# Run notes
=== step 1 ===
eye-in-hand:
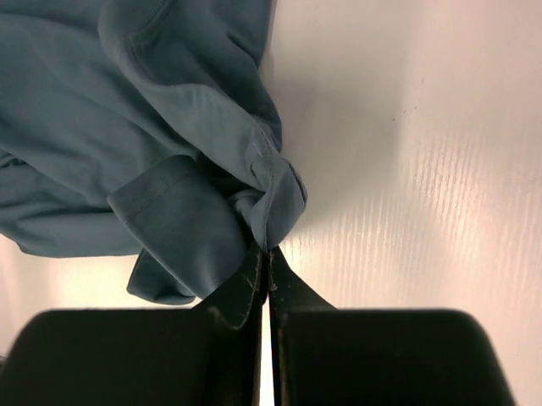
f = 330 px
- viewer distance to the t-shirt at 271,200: 15 cm
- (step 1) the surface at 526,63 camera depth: 17 cm
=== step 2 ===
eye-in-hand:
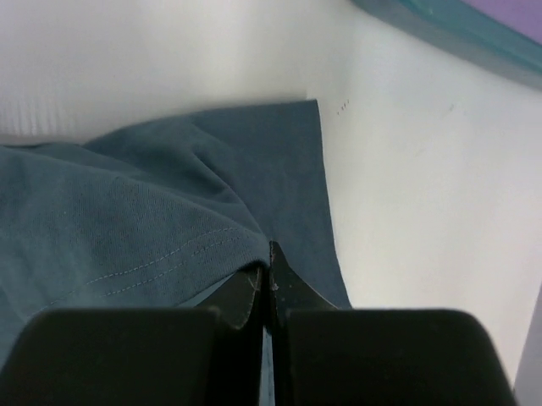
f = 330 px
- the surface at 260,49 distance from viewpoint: 23 cm
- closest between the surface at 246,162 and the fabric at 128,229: the fabric at 128,229
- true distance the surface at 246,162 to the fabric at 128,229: 9 cm
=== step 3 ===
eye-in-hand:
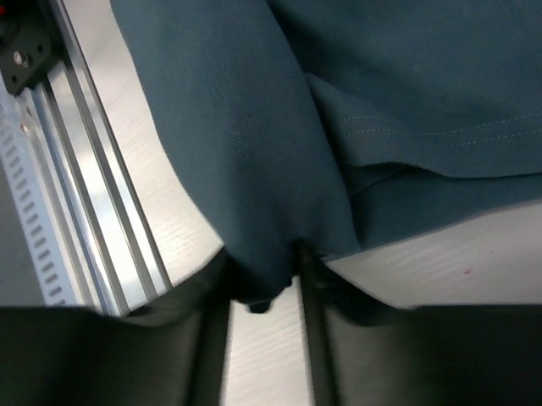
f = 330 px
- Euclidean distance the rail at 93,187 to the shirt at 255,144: 18 cm
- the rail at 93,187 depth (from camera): 25 cm
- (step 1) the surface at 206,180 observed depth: 22 cm
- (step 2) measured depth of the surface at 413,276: 32 cm
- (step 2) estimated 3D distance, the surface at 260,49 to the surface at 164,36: 6 cm
